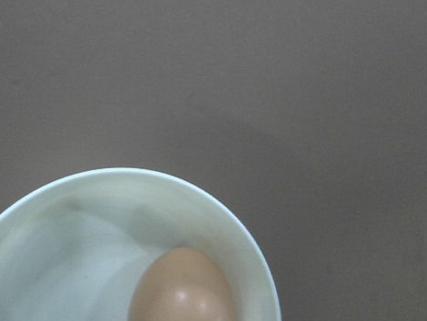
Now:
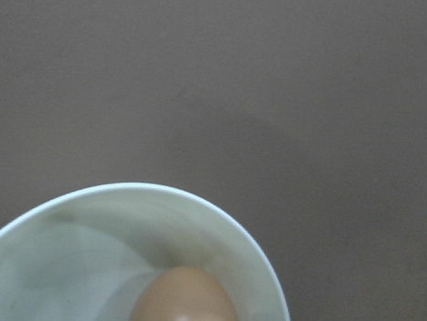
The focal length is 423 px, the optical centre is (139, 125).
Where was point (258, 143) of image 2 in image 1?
[261, 143]
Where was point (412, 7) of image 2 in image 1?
[406, 19]
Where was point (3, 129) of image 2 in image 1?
[31, 127]
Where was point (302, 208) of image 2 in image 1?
[301, 204]
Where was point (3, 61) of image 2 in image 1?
[31, 67]
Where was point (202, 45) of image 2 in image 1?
[209, 54]
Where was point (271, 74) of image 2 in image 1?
[273, 80]
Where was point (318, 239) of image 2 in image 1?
[317, 233]
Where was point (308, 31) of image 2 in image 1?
[307, 41]
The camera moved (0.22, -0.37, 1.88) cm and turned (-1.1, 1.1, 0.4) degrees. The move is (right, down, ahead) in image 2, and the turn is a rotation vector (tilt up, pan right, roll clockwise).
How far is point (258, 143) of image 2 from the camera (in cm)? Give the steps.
In image 1: (261, 143)
Lens distortion: small
Corrected for the turn = (261, 143) rotated by (1.1, -1.1, -0.4) degrees = (252, 134)
Shift in y = 134 - 143 = -9 px, too small to triangulate
Depth ≈ 19.2 cm
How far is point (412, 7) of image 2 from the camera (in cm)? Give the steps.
In image 1: (406, 19)
Lens distortion: small
Corrected for the turn = (406, 19) rotated by (1.1, -1.1, -0.4) degrees = (395, 10)
Shift in x = 395 - 412 = -17 px
Pixels from centre = 395 - 139 = 256 px
Depth = (focal length × move right - pixels from centre × move ahead) / shift = (423 × 0.22 - 256 × 1.88) / (-17) = (93.06 - 481.28) / (-17) = -388.22 / (-17) = 22.8 cm
